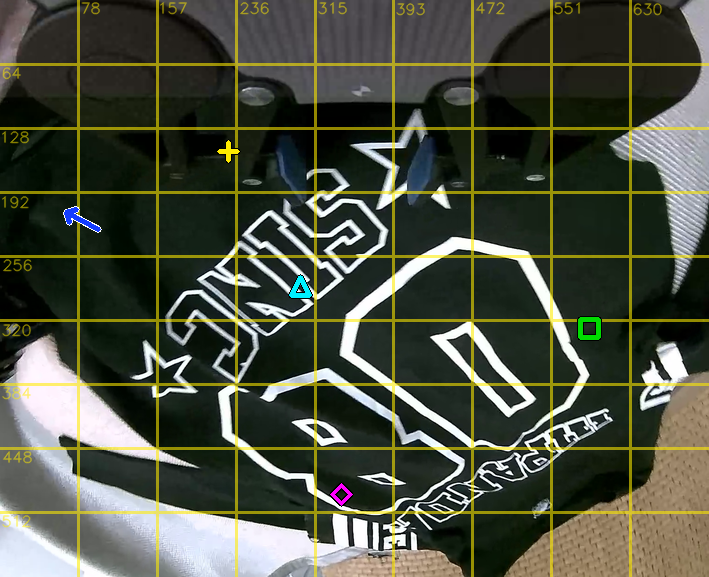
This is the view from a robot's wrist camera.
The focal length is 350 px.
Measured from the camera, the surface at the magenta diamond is 28.4 cm away.
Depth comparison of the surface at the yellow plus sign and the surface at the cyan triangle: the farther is the surface at the cyan triangle.
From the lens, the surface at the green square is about 20.1 cm away.
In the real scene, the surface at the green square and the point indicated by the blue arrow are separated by 32.9 cm, point to point.
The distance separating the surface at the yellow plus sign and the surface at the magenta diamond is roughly 30.4 cm.
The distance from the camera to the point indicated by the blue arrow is 13.8 cm.
